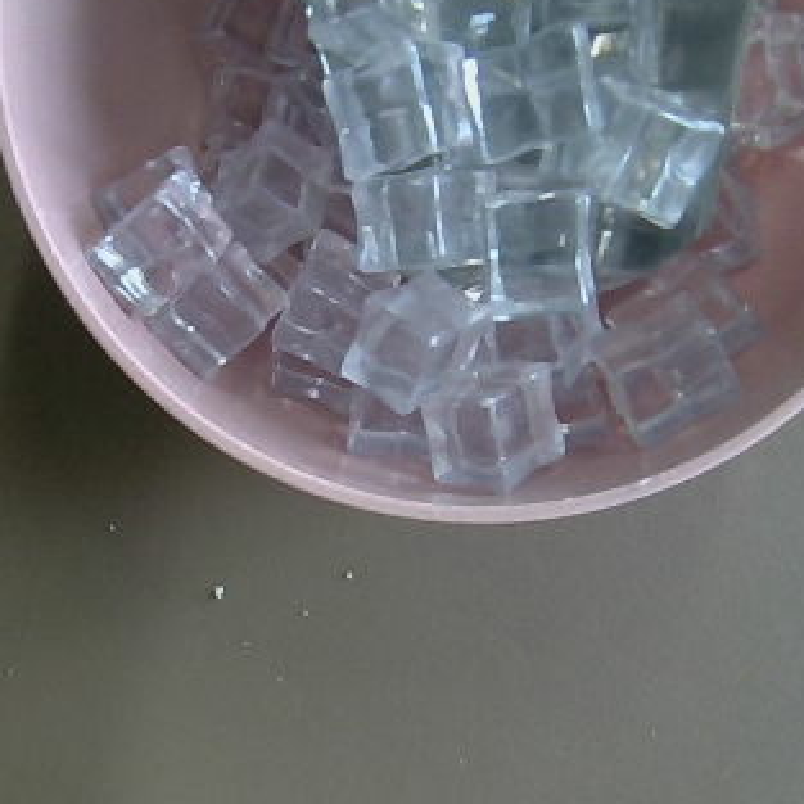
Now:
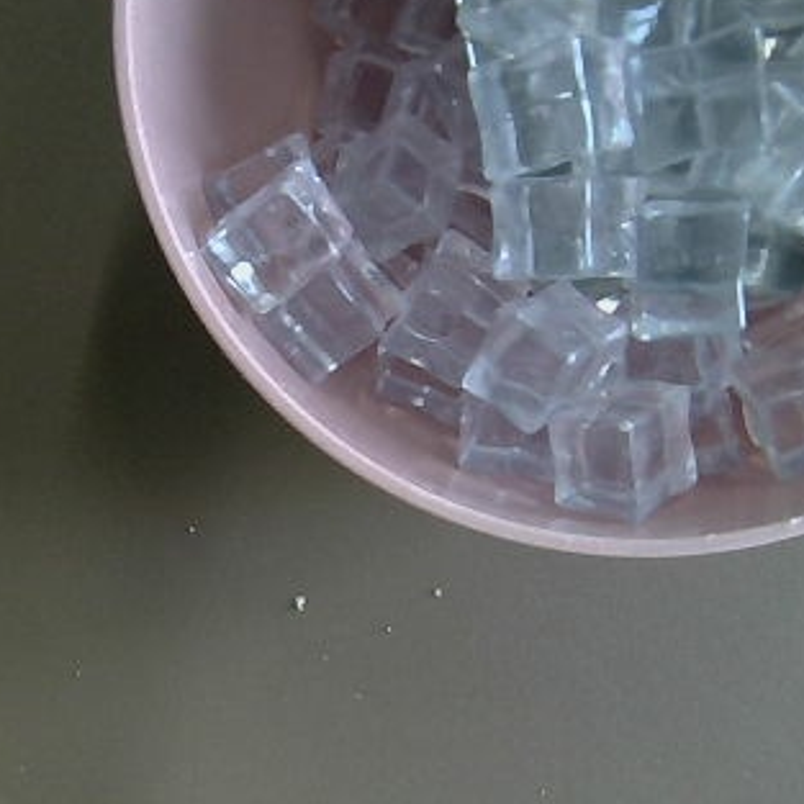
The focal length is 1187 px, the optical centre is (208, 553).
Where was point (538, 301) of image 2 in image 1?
[407, 291]
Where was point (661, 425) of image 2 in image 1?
[523, 400]
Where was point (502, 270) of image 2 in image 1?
[367, 264]
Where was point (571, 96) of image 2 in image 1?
[415, 98]
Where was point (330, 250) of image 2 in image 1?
[207, 253]
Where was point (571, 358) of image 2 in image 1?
[432, 342]
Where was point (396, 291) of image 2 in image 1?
[281, 289]
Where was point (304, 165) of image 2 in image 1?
[183, 175]
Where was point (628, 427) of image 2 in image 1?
[489, 404]
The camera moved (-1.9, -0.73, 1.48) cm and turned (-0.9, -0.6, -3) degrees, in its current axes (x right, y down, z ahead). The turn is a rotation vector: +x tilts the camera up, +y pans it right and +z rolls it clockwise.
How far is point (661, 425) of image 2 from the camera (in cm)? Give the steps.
In image 1: (523, 400)
Lens distortion: small
Corrected for the turn = (523, 400) rotated by (0.9, 0.6, 3) degrees = (545, 398)
Disparity in x = 545 − 661 = -116 px
Pixels from centre = 545 − 208 = 337 px
Depth = (focal length × move right − pixels from centre × move ahead) ÷ disparity = (1187 × (-1.9) − 337 × 1.48) ÷ (-116) = (-2255.3 − 498.76) ÷ (-116) = -2754.06 ÷ (-116) = 23.7 cm
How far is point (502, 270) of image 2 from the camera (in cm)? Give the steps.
In image 1: (367, 264)
Lens distortion: small
Corrected for the turn = (367, 264) rotated by (0.9, 0.6, 3) degrees = (396, 253)
Disparity in x = 396 − 502 = -106 px
Pixels from centre = 396 − 208 = 188 px
Depth = (focal length × move right − pixels from centre × move ahead) ÷ disparity = (1187 × (-1.9) − 188 × 1.48) ÷ (-106) = (-2255.3 − 278.24) ÷ (-106) = -2533.54 ÷ (-106) = 23.9 cm
